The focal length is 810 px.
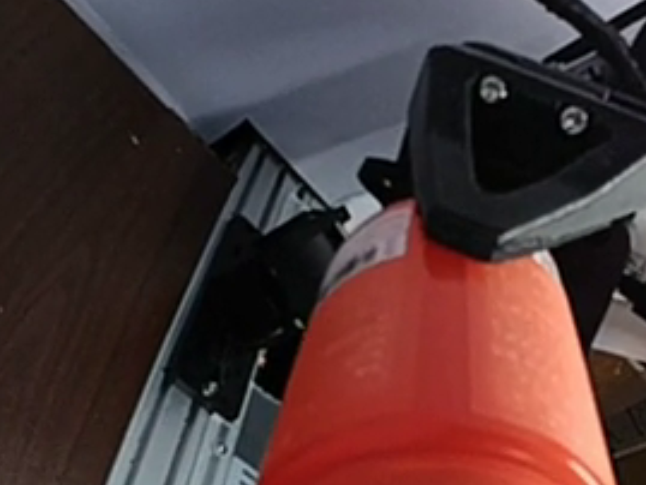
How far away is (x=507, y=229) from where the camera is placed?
0.14 m

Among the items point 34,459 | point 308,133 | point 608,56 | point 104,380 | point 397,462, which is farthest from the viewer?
point 308,133

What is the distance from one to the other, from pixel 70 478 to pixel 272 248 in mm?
220

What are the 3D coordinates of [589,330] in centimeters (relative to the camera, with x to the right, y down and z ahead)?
(7.1, 2.4, 20.6)

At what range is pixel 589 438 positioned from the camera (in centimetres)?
10.1

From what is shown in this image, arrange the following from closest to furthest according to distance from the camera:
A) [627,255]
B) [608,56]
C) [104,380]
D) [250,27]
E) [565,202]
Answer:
[565,202], [627,255], [608,56], [104,380], [250,27]

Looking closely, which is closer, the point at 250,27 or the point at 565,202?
the point at 565,202

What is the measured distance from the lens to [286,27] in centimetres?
74.2

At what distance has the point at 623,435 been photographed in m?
3.26

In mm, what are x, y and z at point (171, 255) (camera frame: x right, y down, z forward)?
(-126, 12, 669)

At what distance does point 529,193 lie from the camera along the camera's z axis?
0.15m

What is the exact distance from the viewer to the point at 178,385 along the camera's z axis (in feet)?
1.99

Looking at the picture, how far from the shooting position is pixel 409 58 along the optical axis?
2.416 feet

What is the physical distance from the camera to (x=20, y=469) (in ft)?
1.55

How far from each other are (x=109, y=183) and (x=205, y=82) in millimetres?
195

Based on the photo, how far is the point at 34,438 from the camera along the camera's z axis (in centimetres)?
49.2

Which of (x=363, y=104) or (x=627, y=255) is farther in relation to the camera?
(x=363, y=104)

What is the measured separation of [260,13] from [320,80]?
8.8 cm

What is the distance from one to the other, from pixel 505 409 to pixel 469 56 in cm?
11.8

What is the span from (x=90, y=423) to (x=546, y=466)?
19.33 inches

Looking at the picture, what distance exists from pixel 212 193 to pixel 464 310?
642 millimetres

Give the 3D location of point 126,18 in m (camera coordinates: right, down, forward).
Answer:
(-0.198, -0.218, 0.765)

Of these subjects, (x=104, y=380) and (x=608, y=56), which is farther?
(x=104, y=380)
